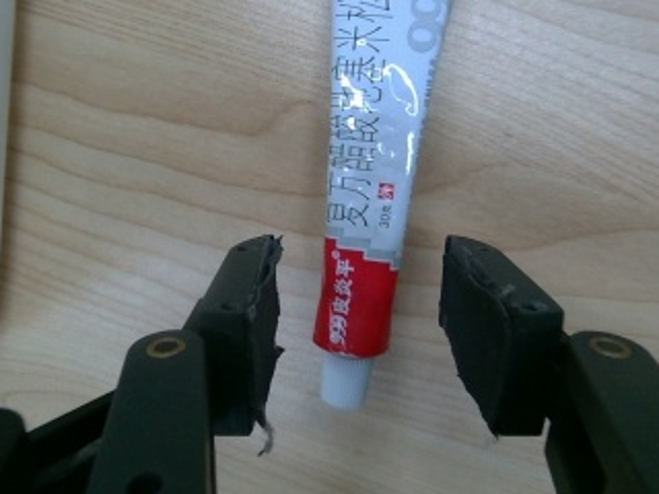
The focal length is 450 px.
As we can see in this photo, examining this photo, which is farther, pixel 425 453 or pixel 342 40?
pixel 425 453

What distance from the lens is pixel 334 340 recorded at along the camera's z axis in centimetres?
9.5

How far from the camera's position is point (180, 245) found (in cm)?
13.3

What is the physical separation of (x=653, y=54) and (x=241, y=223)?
111mm

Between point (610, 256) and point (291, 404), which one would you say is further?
point (291, 404)

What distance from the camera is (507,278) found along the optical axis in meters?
0.077

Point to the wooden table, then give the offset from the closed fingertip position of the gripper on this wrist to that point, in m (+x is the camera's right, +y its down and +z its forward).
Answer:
(608, 132), offset (0.062, -0.035, -0.001)

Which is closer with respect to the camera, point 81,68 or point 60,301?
point 81,68

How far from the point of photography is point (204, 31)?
0.378 ft

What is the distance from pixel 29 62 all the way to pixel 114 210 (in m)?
0.046

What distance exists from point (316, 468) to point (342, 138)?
4.51 inches

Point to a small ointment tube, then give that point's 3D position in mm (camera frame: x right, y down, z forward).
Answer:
(373,194), at (9, -10, 88)

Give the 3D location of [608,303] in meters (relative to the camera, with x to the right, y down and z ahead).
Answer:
(0.077, 0.016, 0.123)

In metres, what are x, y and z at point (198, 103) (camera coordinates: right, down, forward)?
(-0.035, -0.039, 0.121)

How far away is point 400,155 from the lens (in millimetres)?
86

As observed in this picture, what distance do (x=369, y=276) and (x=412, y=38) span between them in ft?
0.150

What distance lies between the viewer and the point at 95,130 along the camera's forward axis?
0.413 feet

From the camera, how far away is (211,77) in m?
0.118

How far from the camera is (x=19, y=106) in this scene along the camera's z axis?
126 millimetres
